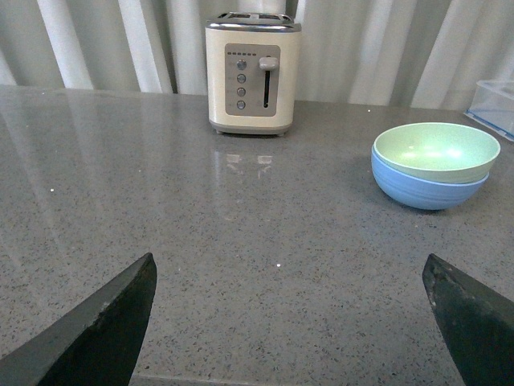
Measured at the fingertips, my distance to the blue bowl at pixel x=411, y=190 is 13 inches.
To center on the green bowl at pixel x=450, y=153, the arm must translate right.
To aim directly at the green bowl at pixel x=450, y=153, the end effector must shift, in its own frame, down.
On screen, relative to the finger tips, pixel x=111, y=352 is lower.
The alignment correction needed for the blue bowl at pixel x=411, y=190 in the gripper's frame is 7 inches to the right and 4 inches down.
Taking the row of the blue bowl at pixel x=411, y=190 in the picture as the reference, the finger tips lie below it.
